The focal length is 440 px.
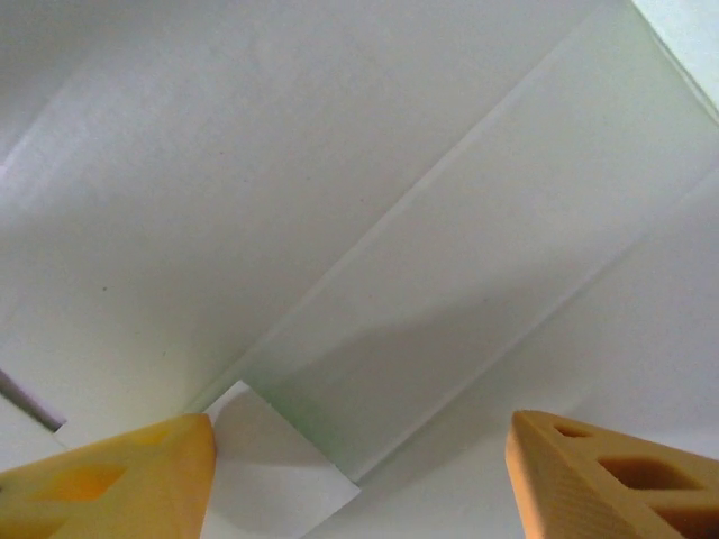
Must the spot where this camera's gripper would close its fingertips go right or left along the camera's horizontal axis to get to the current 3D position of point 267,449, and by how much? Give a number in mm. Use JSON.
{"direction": "left", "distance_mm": 21}

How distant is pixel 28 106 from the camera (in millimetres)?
88

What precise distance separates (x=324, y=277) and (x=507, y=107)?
0.164ft

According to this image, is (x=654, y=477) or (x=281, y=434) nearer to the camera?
(x=654, y=477)

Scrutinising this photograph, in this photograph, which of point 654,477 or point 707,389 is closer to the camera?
point 654,477

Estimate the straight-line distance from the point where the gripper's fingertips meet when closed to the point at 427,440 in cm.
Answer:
1.8

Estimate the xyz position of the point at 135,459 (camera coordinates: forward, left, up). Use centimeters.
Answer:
(7.1, 3.6, -3.1)

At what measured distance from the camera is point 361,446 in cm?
10.1

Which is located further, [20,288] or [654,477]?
[20,288]

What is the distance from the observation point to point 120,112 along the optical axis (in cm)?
8.8

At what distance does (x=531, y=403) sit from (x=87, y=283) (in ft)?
0.333

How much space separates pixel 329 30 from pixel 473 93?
0.030 m

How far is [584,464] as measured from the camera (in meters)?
0.067

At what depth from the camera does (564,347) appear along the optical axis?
3.77 inches

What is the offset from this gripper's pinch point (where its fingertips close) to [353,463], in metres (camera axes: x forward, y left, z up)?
(0.010, 0.002, -0.010)

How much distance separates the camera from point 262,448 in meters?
0.102

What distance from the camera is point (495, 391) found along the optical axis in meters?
0.098

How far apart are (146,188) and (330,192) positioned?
0.038 m

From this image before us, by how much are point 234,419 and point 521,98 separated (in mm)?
92

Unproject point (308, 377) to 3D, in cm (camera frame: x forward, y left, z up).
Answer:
(9.8, 1.0, -2.4)

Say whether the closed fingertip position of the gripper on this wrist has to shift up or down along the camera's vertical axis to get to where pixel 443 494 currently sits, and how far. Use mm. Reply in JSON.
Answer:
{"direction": "down", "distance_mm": 18}

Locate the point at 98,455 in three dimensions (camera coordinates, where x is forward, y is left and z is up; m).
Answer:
(0.073, 0.043, -0.031)

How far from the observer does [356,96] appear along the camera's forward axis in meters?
0.086

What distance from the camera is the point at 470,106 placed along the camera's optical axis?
8.6cm

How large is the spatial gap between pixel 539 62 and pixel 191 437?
97mm
